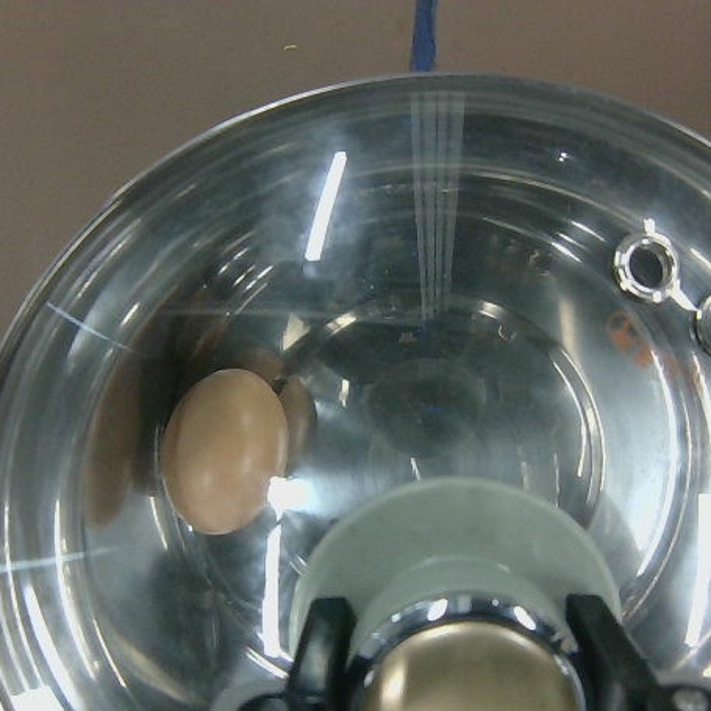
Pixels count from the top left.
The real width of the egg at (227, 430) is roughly 0.039 metres.
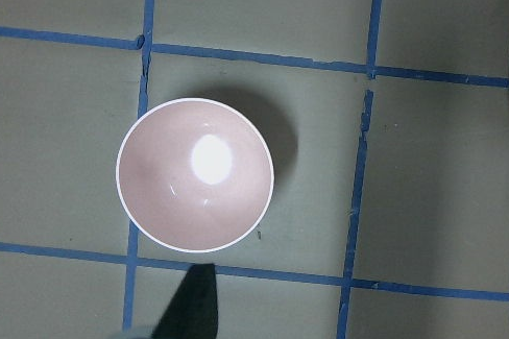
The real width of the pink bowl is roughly 0.147 metres.
